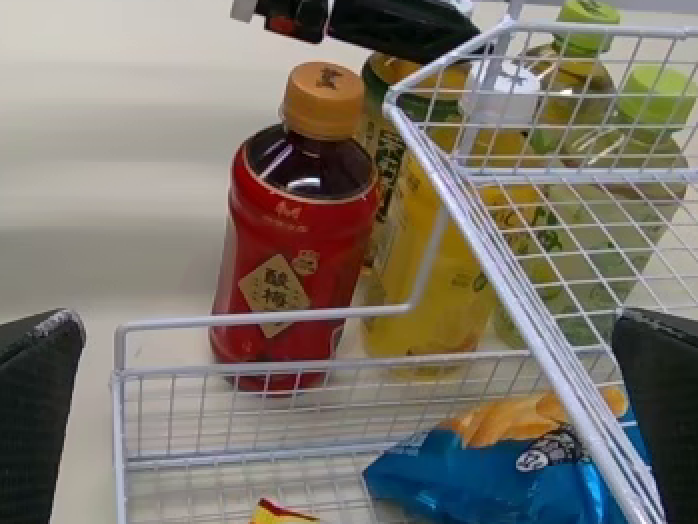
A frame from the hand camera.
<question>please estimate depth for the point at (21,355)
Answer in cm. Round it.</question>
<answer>8 cm</answer>
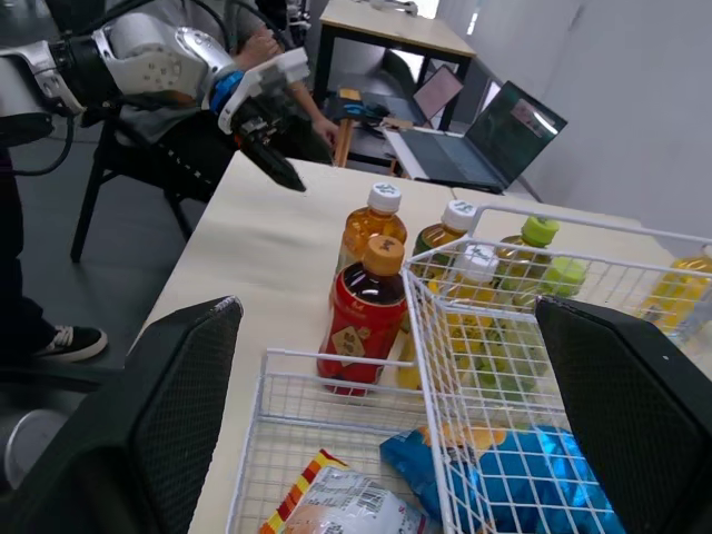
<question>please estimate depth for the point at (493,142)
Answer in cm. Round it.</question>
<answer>126 cm</answer>
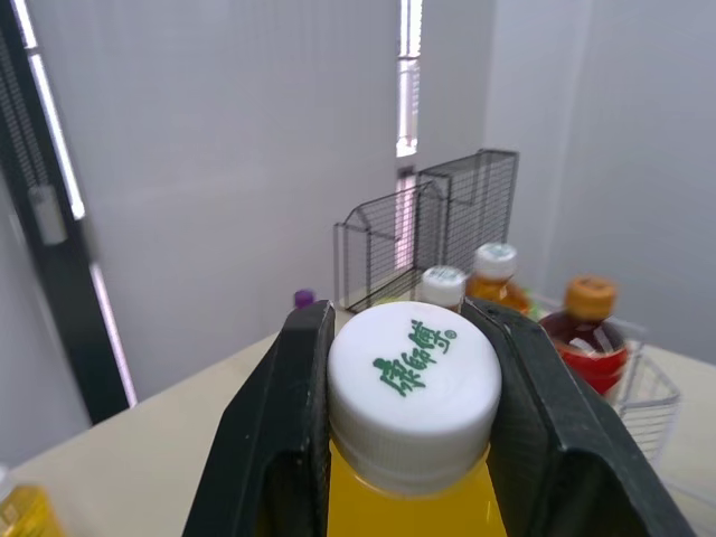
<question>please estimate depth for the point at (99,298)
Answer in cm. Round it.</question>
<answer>72 cm</answer>
